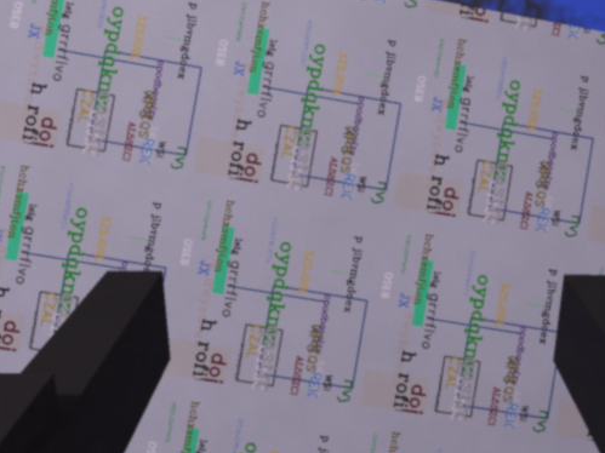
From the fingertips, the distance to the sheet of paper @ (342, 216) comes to 11.8 centimeters.
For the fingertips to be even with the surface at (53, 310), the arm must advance 10.1 centimeters.
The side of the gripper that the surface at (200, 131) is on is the left.
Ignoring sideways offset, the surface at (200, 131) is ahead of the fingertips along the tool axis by 12.5 centimeters.
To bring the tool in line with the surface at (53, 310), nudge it left.
